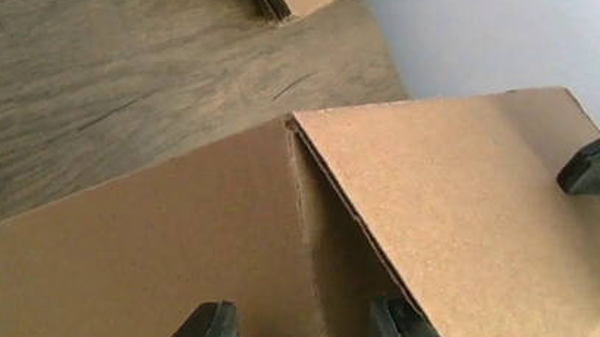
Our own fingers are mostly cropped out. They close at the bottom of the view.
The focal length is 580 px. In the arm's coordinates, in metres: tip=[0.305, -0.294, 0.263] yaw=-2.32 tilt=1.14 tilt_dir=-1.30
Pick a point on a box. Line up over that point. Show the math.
Box: at (12, 328)
Going straight down, the gripper lands at: (304, 334)
Error right in the picture ≈ -0.009 m
Error up in the picture ≈ 0.007 m
Picture right, in the arm's axes = (cos(yaw), sin(yaw)) = (cos(-2.32), sin(-2.32)) = (-0.681, -0.732)
Picture up, in the arm's axes = (-sin(yaw), cos(yaw)) = (0.732, -0.681)
Move = error right × picture right + error up × picture up = -0.009 × (-0.681, -0.732) + 0.007 × (0.732, -0.681) = (0.011, 0.002) m
New position = tip + move = (0.305, -0.294) + (0.011, 0.002) = (0.316, -0.292) m
Length of the move = √(0.011² + 0.002²) = 0.011 m
Already lined up (within 0.02 m)? 0.011 < 0.02, so yes
